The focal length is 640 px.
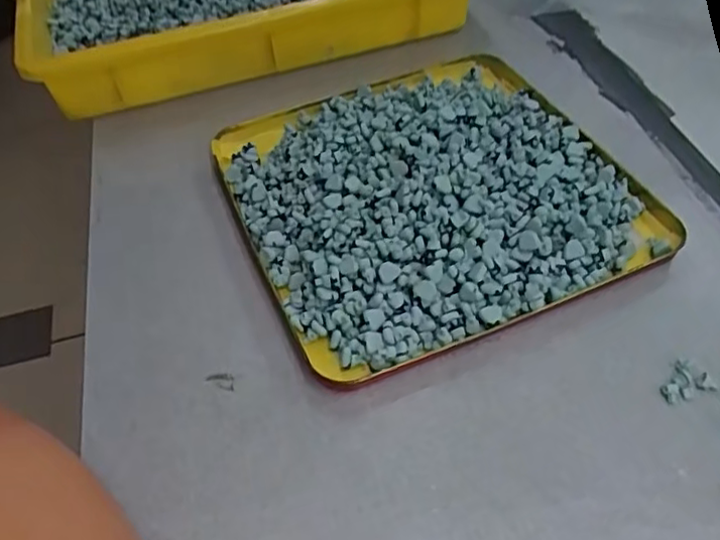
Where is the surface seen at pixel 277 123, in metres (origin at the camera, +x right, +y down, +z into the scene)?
(-0.062, -0.111, 0.486)

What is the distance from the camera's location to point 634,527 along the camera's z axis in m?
0.29

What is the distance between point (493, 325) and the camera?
0.34m

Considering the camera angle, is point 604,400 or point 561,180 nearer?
point 604,400

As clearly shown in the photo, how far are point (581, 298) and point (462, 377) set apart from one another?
8.6cm

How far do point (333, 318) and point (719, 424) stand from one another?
0.654 feet

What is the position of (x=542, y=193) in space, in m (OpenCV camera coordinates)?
(0.110, -0.046, 0.391)

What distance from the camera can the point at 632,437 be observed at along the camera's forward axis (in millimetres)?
314

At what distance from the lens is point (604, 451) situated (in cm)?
31.1

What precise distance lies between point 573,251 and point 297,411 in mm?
180

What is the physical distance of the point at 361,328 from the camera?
349 mm

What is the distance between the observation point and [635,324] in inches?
14.04

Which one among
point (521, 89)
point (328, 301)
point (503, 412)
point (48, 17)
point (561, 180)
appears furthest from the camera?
point (48, 17)

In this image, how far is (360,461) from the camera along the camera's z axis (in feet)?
1.05

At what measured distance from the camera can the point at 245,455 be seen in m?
0.32

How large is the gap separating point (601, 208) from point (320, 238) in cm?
17.3

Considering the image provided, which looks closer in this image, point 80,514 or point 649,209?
point 80,514

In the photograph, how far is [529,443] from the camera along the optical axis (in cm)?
31.5

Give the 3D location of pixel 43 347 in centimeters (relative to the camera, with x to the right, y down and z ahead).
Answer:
(-71.1, 17.4, 145.0)

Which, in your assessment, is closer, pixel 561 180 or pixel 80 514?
pixel 80 514

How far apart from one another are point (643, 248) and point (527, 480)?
16.5 centimetres

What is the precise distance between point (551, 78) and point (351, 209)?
252mm

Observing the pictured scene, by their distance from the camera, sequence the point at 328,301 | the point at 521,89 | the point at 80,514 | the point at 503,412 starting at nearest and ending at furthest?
the point at 80,514 → the point at 503,412 → the point at 328,301 → the point at 521,89
